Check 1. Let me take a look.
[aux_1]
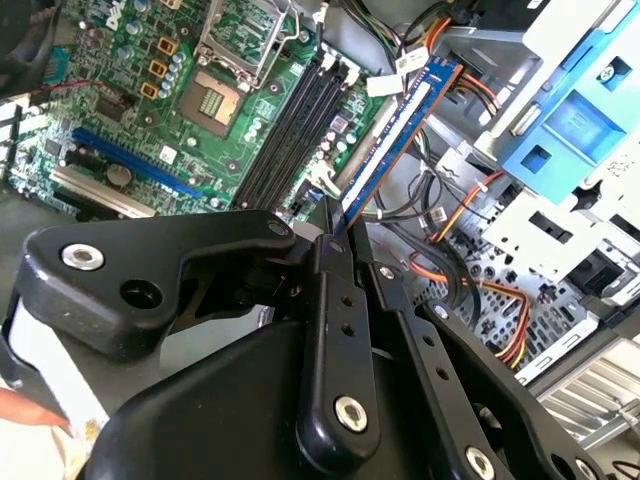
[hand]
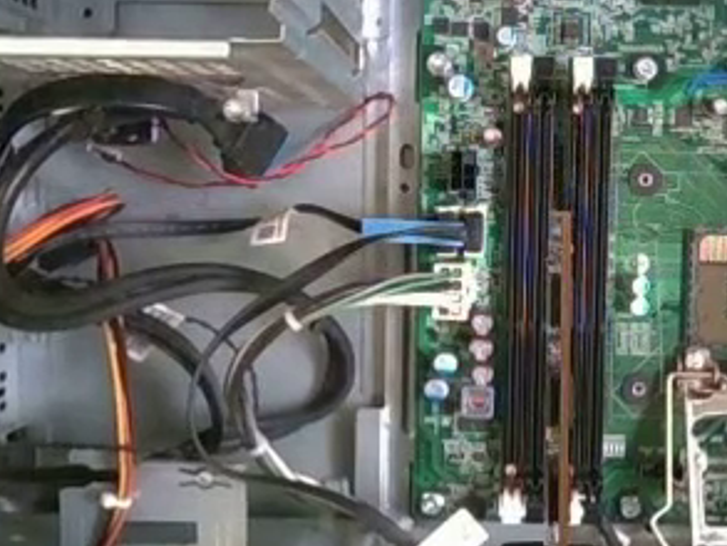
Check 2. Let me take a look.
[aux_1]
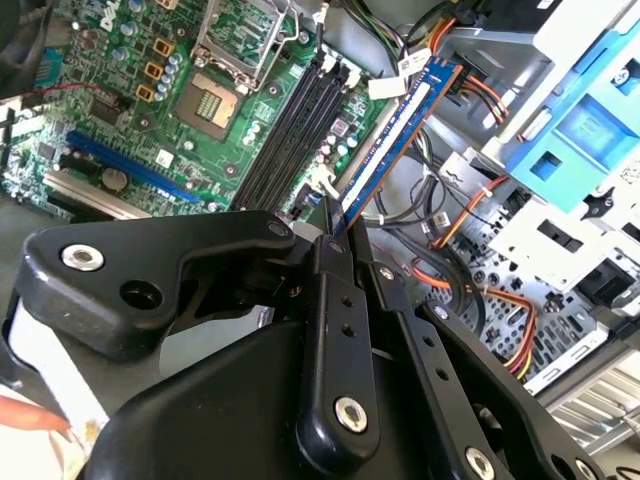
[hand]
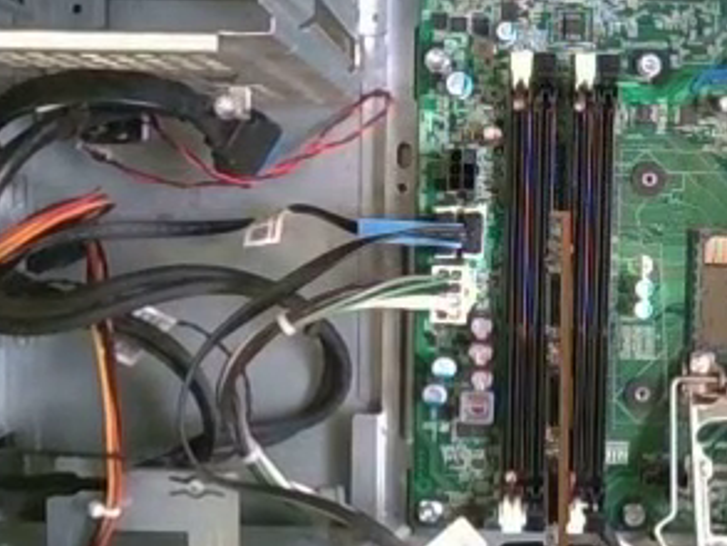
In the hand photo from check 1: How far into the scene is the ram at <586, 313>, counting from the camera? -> About 0.336 m
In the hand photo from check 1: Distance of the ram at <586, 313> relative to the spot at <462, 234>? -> About 0.052 m
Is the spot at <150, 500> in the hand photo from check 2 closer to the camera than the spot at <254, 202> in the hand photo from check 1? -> Yes
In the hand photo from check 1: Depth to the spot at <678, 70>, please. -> About 0.333 m
